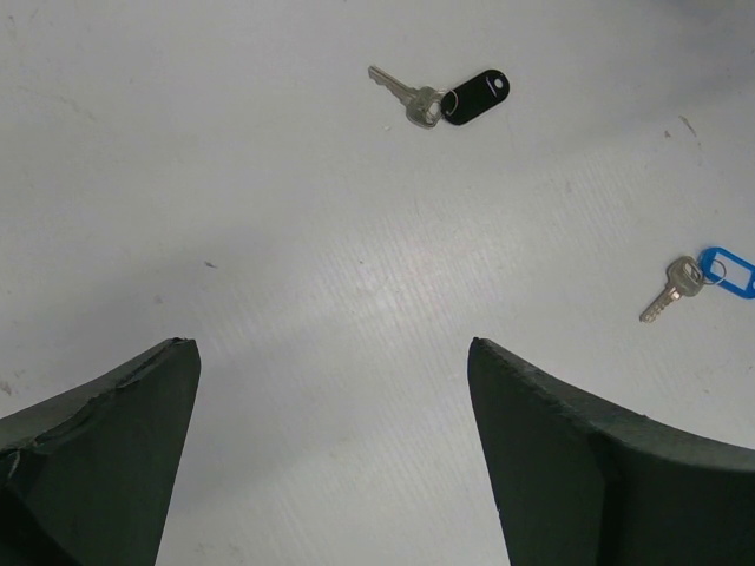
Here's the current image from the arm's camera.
Operator: is the blue tag left of the jaws
(Y/N)
Robot: N
Operator: how far till the fingertips are even with the blue tag
Roughly is fine.
Robot: 0.14 metres
